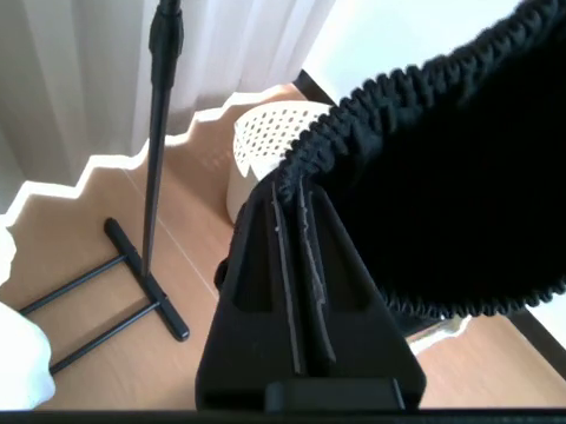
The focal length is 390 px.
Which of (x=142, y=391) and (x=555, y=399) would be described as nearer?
(x=142, y=391)

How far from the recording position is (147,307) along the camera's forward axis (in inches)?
40.75

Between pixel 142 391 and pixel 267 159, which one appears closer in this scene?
pixel 142 391

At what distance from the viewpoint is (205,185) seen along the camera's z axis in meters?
1.32

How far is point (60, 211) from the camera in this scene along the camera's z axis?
43.30 inches

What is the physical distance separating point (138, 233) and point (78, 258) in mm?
183

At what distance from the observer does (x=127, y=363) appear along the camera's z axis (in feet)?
3.15

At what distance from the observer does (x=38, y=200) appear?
3.583 feet

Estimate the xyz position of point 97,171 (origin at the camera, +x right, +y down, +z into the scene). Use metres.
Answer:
(-0.612, -0.134, 1.208)

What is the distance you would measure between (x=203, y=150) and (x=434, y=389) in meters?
1.11

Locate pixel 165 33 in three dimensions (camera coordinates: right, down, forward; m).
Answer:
(-0.116, -0.177, 0.368)

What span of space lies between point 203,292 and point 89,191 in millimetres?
489

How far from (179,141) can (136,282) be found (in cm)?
56.3

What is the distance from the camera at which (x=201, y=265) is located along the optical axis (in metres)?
1.16

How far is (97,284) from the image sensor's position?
1.03 m

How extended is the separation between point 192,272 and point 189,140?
1.745 feet

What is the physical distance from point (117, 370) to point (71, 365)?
113 mm

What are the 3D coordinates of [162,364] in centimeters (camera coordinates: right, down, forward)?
(-32.2, 40.7, 98.3)

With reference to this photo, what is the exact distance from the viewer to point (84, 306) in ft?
3.27

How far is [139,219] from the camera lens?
116.8 cm
